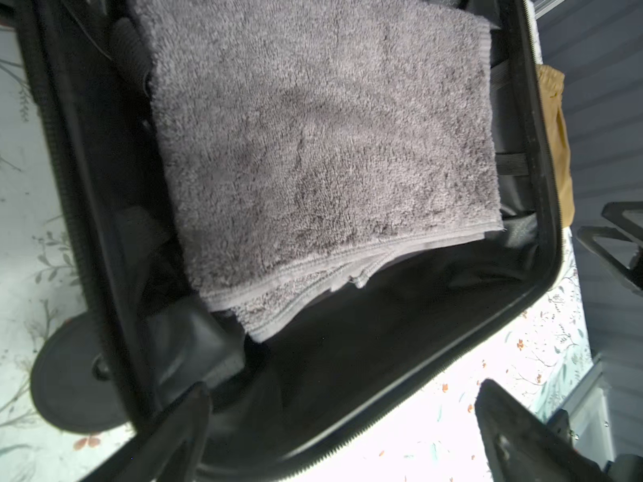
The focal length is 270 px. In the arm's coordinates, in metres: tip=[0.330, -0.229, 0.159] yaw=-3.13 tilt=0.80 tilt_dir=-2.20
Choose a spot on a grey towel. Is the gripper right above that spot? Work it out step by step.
Grey towel: at (323, 159)
Spot straight below the gripper: (257, 343)
Offset right in the picture ≈ 0.035 m
Offset up in the picture ≈ 0.120 m
Picture right, in the arm's axes = (cos(yaw), sin(yaw)) = (cos(-3.13), sin(-3.13)) = (-1.000, -0.012)
Picture up, in the arm's axes = (-sin(yaw), cos(yaw)) = (0.012, -1.000)
Move = offset right × picture right + offset up × picture up = 0.035 × (-1.000, -0.012) + 0.120 × (0.012, -1.000) = (-0.034, -0.120) m
New position = tip + move = (0.330, -0.229) + (-0.034, -0.120) = (0.296, -0.349) m
Length of the move = √((-0.034)² + (-0.120)²) = 0.125 m
Lined up (within 0.02 m)? 0.125 ≥ 0.02, so no
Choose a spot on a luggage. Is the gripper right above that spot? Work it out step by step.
Luggage: at (373, 342)
Spot straight below the gripper: (257, 343)
Offset right in the picture ≈ 0.078 m
Offset up in the picture ≈ -0.003 m
Picture right, in the arm's axes = (cos(yaw), sin(yaw)) = (cos(-3.13), sin(-3.13)) = (-1.000, -0.012)
Picture up, in the arm's axes = (-sin(yaw), cos(yaw)) = (0.012, -1.000)
Move = offset right × picture right + offset up × picture up = 0.078 × (-1.000, -0.012) + (-0.003) × (0.012, -1.000) = (-0.078, 0.002) m
New position = tip + move = (0.330, -0.229) + (-0.078, 0.002) = (0.252, -0.227) m
Length of the move = √((-0.078)² + 0.002²) = 0.078 m
Lined up (within 0.02 m)? 0.078 ≥ 0.02, so no
